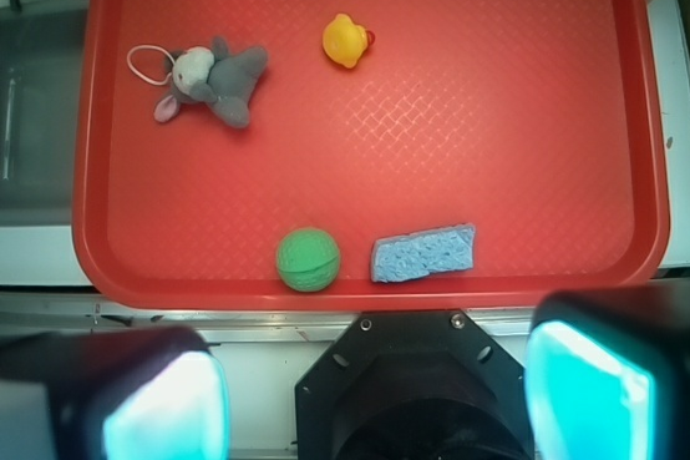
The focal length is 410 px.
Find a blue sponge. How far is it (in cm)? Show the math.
Location: (422, 253)
Endpoints: (371, 264), (474, 245)
Size in pixels = √((474 - 371)² + (264 - 245)²) = 105 px
Real size ≈ 6.6 cm
Depth = focal length × real size / size in pixels = 410 × 6.6 / 105 = 25.8 cm
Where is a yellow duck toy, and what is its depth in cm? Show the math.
Location: (345, 41)
Endpoints: (325, 26), (363, 55)
Size in pixels = √((363 - 325)² + (55 - 26)²) = 48 px
Real size ≈ 3.2 cm
Depth = focal length × real size / size in pixels = 410 × 3.2 / 48 = 27.3 cm
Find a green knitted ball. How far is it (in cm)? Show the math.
Location: (308, 258)
Endpoints: (308, 228), (308, 292)
Size in pixels = 292 - 228 = 64 px
Real size ≈ 3.9 cm
Depth = focal length × real size / size in pixels = 410 × 3.9 / 64 = 25.0 cm
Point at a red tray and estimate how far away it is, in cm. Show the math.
Location: (374, 287)
Endpoints: (80, 102), (658, 102)
Size in pixels = 658 - 80 = 578 px
Real size ≈ 40.3 cm
Depth = focal length × real size / size in pixels = 410 × 40.3 / 578 = 28.6 cm
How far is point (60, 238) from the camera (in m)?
0.284
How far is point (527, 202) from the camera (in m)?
0.284
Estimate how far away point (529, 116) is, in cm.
28.9
